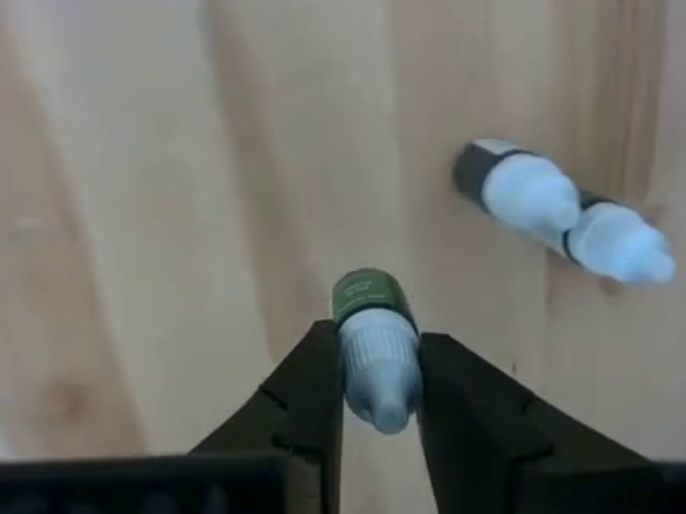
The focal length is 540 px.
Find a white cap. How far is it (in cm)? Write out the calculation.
Position in the image: (620, 250)
Opposite edges: (610, 277), (639, 217)
Size in pixels = √((639 − 610)² + (277 − 217)²) = 67 px
Actual size ≈ 1.6 cm
Depth = focal length × actual size / size in pixels = 540 × 1.6 / 67 = 12.9 cm
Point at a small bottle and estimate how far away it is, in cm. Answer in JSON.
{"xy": [371, 309], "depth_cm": 10.9}
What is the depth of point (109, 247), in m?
0.149
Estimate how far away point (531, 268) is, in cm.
16.9
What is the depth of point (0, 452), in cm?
16.6
